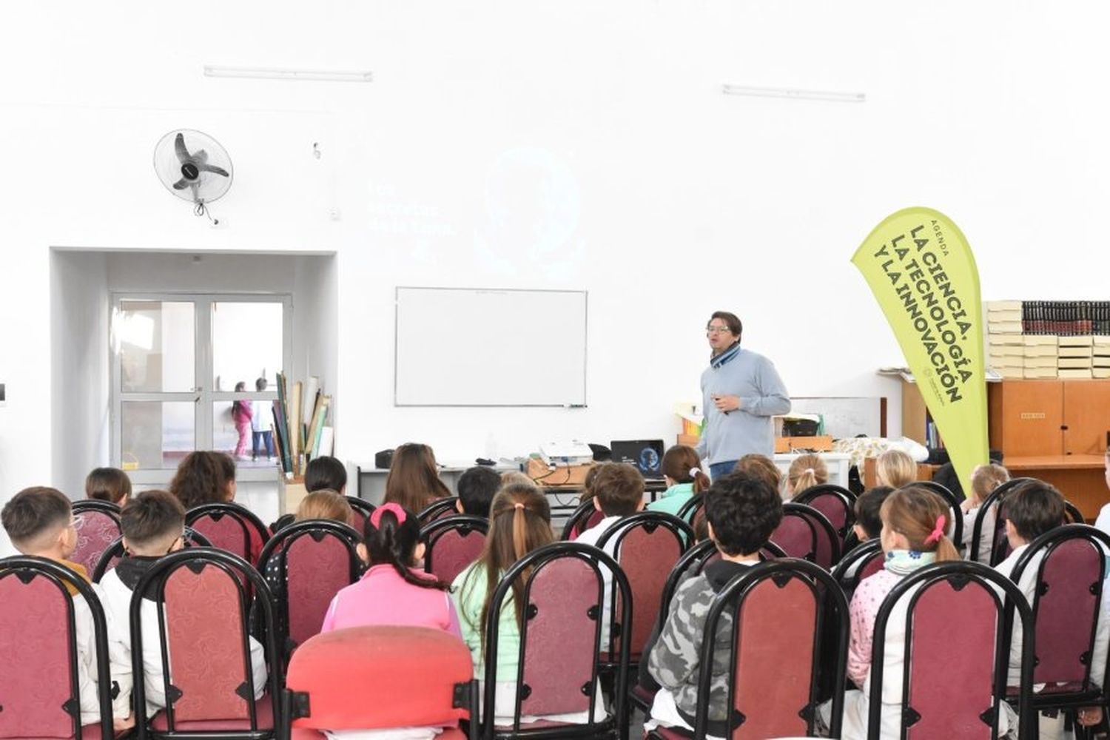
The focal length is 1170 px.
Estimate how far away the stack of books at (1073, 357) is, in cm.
864.8
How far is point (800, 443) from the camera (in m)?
7.92
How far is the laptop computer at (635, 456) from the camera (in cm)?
782.4
